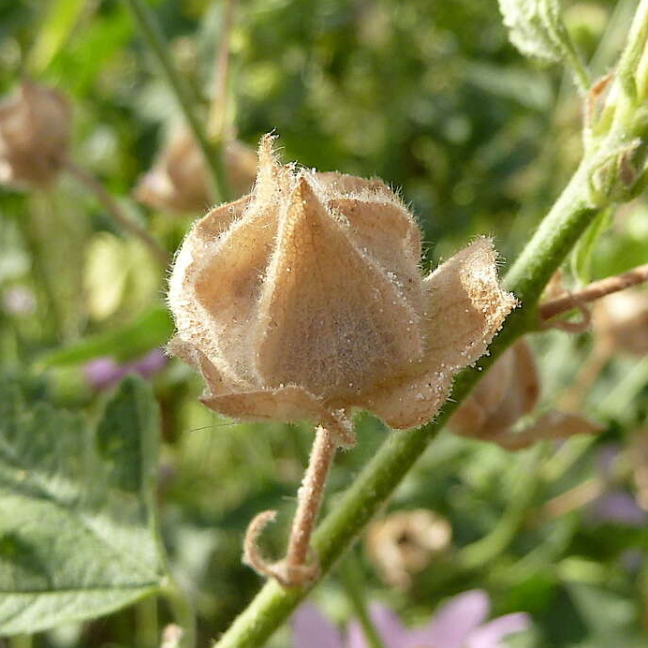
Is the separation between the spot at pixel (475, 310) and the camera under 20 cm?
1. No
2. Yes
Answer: 2.
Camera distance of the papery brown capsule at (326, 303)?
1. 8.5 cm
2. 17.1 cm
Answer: 1.
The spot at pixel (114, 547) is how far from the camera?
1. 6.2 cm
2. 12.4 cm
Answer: 2.
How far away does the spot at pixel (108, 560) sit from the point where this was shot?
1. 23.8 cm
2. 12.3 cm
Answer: 2.
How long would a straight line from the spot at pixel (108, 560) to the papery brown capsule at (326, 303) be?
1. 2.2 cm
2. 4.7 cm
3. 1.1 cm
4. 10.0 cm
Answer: 2.
